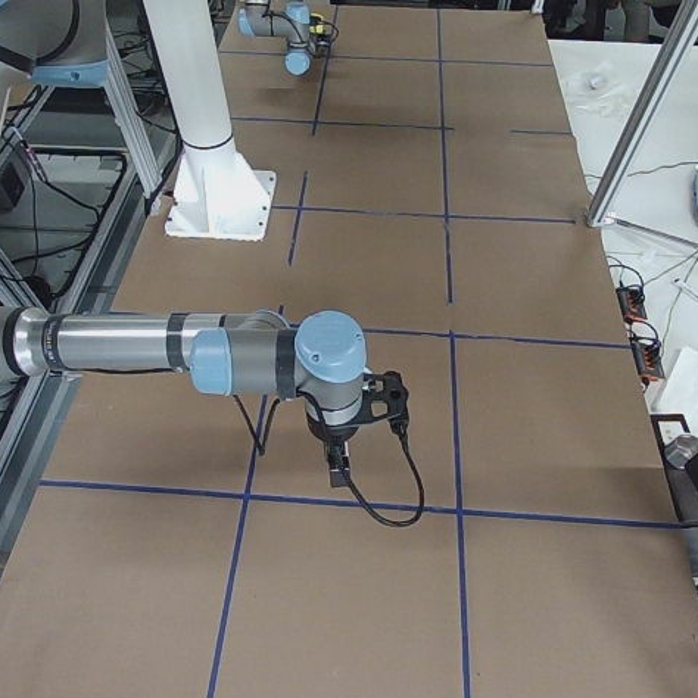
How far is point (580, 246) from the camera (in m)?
1.401
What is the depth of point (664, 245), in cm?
154.6
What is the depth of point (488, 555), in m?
0.961
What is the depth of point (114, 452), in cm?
107.3
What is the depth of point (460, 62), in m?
1.939
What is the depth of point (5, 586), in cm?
93.2
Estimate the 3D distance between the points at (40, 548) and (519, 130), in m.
1.664
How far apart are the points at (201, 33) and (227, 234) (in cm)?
47.2
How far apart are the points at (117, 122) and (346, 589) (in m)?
1.128
